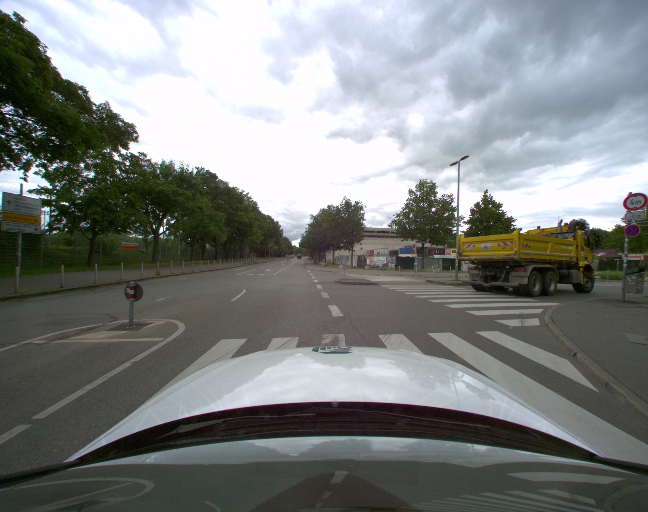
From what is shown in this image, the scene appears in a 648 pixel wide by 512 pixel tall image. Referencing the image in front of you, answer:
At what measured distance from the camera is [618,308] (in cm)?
695

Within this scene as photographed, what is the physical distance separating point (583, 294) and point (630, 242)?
124 ft

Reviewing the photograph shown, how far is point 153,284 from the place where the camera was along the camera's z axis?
12.8m

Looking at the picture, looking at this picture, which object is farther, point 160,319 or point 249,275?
point 249,275

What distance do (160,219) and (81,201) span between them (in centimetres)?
827

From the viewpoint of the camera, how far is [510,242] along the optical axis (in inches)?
372

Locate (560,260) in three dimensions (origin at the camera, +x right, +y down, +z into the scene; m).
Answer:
(10.45, 0.27, 10.95)

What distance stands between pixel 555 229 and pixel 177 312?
17.5 meters

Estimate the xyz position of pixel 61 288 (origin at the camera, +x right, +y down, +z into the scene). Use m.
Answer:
(-11.12, 1.40, 10.10)

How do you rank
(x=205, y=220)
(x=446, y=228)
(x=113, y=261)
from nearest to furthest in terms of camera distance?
1. (x=113, y=261)
2. (x=446, y=228)
3. (x=205, y=220)

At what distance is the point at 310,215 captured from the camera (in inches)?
2060

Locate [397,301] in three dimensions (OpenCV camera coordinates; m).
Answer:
(2.41, 1.59, 8.42)

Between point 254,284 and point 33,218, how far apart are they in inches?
538

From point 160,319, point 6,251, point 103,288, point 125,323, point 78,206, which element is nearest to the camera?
point 125,323

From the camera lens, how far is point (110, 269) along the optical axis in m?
19.2

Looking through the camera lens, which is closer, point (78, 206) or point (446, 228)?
point (78, 206)

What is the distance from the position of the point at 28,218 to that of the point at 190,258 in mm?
22509

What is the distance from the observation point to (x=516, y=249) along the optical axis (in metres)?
9.23

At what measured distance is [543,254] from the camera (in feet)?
33.1

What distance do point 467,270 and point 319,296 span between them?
740 cm

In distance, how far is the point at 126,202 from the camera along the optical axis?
2025cm

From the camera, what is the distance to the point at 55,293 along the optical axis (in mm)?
9430
